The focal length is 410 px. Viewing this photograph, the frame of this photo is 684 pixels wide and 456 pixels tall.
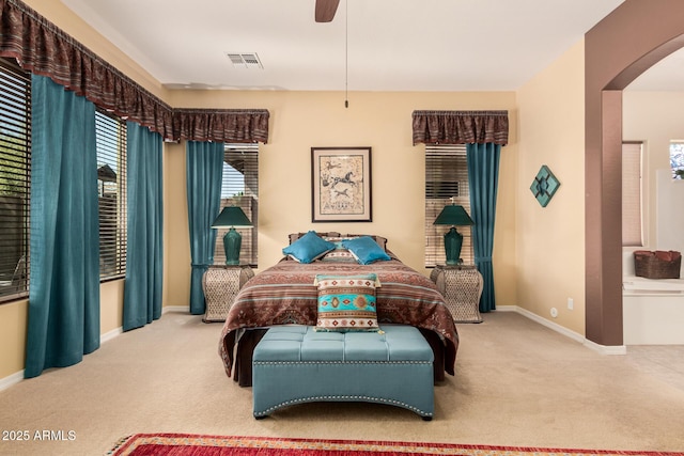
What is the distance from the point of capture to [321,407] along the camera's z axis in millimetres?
2479

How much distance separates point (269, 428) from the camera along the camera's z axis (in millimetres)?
2232

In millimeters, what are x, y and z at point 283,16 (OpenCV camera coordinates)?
(-510, -1853, 3580)

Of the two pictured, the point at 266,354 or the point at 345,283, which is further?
the point at 345,283

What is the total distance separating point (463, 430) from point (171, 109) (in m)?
4.90

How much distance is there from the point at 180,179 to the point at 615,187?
4.89 metres

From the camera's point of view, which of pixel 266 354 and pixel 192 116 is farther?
pixel 192 116

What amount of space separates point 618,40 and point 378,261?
2.88 metres

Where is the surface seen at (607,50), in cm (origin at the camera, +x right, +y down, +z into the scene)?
(232, -155, 357)

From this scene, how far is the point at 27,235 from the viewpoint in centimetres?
305

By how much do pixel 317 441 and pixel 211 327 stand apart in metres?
2.80

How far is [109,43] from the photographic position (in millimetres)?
3992

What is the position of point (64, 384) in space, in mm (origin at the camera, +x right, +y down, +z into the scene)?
(-1933, 1095, 2850)

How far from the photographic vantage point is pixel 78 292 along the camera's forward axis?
134 inches

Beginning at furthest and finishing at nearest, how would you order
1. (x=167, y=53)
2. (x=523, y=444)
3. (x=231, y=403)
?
(x=167, y=53) > (x=231, y=403) > (x=523, y=444)

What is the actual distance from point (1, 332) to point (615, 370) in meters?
4.47

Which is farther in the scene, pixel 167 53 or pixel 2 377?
pixel 167 53

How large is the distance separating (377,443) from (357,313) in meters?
0.84

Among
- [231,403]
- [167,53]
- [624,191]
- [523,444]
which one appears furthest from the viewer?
[624,191]

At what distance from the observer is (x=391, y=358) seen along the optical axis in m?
2.30

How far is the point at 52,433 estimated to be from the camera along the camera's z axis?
219 cm

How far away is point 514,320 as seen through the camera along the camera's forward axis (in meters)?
4.87

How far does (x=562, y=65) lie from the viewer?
4.33m
